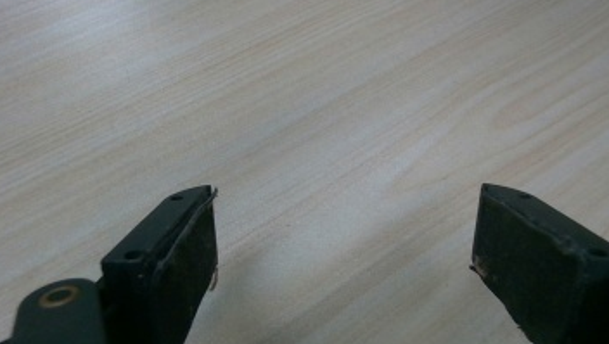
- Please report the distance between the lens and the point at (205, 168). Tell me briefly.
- I'd estimate 13.3cm.
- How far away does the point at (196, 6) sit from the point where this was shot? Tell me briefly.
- Its depth is about 17.1cm.
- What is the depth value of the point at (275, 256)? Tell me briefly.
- It's about 11.9cm away.
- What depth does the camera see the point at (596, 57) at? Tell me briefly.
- 15.8cm or so.
